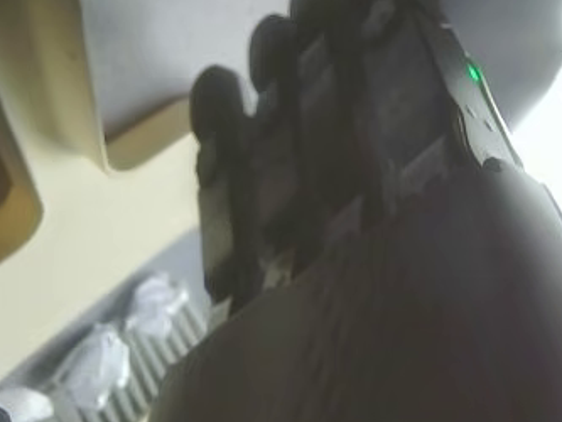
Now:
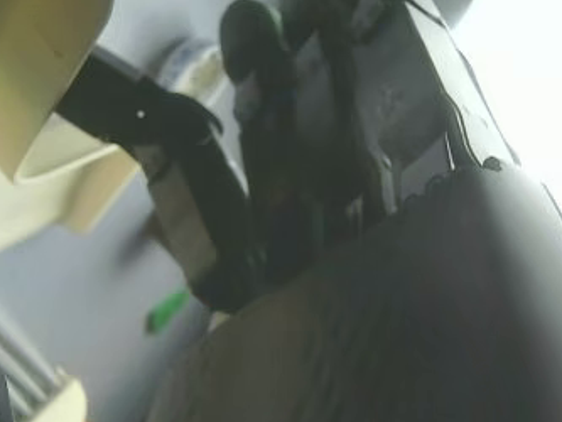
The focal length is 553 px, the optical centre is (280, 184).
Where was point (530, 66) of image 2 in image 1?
out of view
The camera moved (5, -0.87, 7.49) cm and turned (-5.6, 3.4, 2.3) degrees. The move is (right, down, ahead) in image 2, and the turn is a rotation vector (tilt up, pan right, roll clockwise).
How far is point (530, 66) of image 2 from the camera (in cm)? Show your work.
Same point in image 1: out of view, so can't triangulate
Estimated depth ≈ 30.4 cm
